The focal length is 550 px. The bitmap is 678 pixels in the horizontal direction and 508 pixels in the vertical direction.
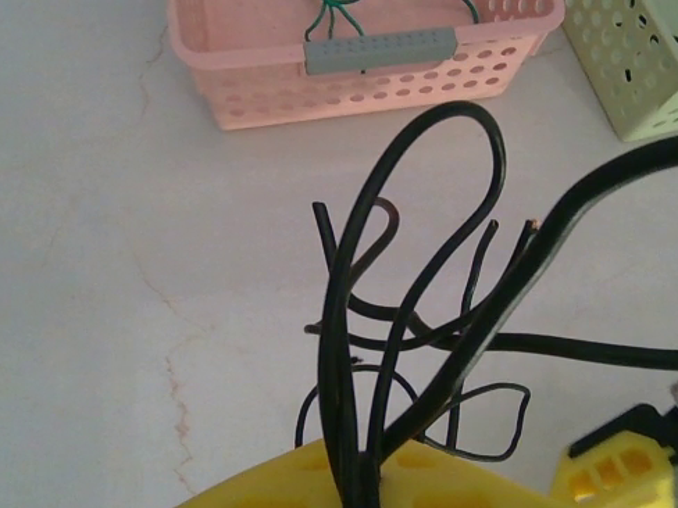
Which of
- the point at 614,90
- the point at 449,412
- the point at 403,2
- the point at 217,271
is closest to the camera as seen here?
the point at 449,412

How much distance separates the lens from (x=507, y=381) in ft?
1.011

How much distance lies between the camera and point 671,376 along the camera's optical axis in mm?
311

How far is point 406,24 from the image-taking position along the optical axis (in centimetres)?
38.0

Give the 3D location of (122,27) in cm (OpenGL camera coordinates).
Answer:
(-14.8, 15.6, -37.8)

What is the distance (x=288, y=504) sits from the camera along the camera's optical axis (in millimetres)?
72

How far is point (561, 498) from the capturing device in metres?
0.213

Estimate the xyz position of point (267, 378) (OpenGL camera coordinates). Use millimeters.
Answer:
(-40, -69, -306)

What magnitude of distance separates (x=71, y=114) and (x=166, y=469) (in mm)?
229

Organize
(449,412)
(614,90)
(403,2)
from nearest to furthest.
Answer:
(449,412), (614,90), (403,2)

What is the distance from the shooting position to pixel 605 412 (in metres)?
0.304

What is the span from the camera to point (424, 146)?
354 millimetres

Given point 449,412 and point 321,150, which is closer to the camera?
point 449,412

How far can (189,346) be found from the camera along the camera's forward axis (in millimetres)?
311

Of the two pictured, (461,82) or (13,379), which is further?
(461,82)

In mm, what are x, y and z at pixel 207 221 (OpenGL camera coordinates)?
(-80, 20, -335)

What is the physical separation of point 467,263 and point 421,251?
0.029m

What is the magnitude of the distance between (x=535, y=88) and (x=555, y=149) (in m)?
0.048

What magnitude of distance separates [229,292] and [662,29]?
282mm

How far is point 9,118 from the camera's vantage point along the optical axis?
354 millimetres

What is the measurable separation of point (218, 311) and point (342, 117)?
148 mm

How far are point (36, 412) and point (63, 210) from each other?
0.119 m

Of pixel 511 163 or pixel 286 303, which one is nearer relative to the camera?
pixel 286 303
